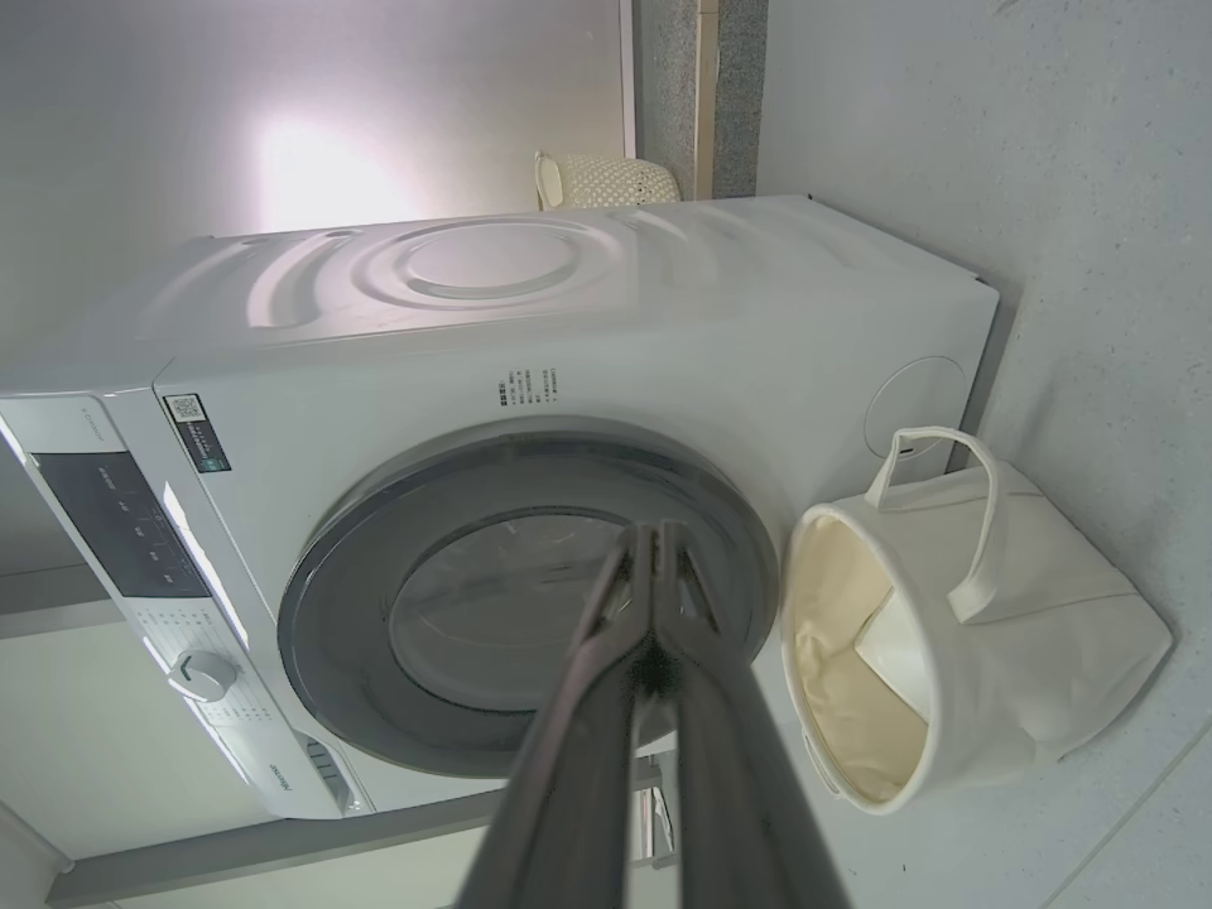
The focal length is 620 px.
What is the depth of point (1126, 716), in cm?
50.5
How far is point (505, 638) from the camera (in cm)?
68.9
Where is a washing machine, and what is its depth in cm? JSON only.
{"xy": [673, 330], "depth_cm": 50.5}
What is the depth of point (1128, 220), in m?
0.46
